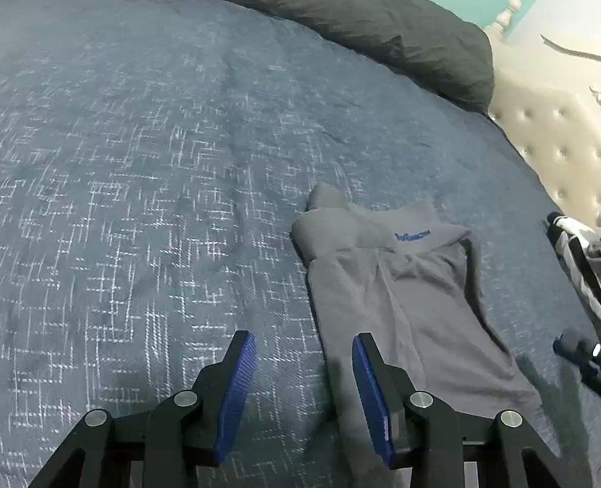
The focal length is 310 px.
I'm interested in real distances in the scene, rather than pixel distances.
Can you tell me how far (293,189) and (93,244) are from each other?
14.4 centimetres

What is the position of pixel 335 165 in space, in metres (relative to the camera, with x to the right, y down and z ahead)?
(0.032, -0.072, 0.277)

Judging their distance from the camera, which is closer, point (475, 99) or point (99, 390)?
point (99, 390)

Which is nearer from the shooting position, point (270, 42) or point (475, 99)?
point (270, 42)

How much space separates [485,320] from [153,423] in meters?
0.28

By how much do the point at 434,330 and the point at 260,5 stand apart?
0.72 m

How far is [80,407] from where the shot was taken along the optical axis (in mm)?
89

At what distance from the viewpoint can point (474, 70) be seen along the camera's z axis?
2.458 feet

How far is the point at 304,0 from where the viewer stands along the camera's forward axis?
56.8 cm

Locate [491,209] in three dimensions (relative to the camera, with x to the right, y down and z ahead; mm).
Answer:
(308, -59, 437)

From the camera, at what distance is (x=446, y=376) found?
18.6cm

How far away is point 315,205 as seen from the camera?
22.4 cm

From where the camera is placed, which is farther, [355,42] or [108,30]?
[355,42]

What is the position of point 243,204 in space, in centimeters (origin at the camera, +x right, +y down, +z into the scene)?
(-3.6, -2.5, 19.6)

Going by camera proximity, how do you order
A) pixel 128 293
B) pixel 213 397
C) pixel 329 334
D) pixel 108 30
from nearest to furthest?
1. pixel 213 397
2. pixel 128 293
3. pixel 329 334
4. pixel 108 30

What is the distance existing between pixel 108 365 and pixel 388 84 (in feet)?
2.39

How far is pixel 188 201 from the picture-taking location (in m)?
0.18

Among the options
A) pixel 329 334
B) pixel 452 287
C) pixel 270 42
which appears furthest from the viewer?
pixel 270 42

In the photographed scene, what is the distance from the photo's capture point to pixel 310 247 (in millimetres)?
191

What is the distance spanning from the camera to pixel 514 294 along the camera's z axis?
31.6 cm

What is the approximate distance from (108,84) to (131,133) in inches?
3.25

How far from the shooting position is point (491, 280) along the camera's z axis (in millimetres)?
303

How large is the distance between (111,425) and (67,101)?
0.24 meters
